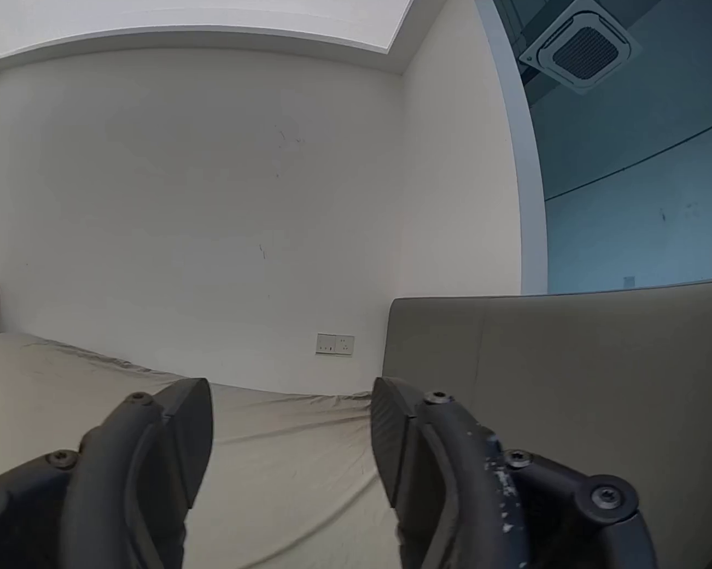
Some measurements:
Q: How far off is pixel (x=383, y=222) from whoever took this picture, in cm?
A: 157.6 centimeters
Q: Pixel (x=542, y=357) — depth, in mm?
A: 585 millimeters
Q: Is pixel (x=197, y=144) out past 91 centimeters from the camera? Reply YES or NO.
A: YES
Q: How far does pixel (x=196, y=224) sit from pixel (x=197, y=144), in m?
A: 0.441 meters
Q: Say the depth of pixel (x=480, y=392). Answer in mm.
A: 762 millimeters
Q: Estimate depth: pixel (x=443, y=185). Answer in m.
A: 1.209 meters
